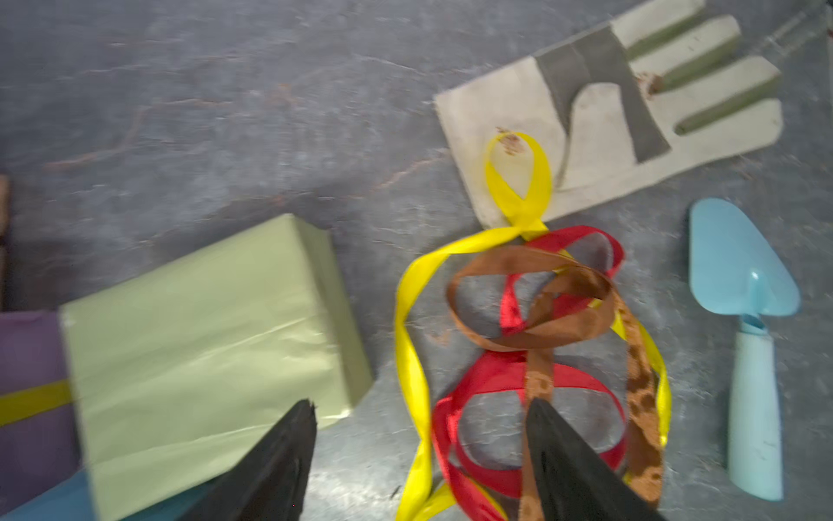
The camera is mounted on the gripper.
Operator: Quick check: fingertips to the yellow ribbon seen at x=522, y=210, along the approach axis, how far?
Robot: 6.5 inches.
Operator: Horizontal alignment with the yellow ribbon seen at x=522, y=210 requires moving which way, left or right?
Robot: Right.
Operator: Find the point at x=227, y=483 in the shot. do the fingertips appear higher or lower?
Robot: Higher.
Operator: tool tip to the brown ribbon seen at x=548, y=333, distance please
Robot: 6.3 inches.
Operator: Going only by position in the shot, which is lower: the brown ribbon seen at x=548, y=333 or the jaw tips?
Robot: The jaw tips.
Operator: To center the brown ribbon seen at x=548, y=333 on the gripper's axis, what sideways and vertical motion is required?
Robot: Right by 3.8 inches, down by 2.4 inches.
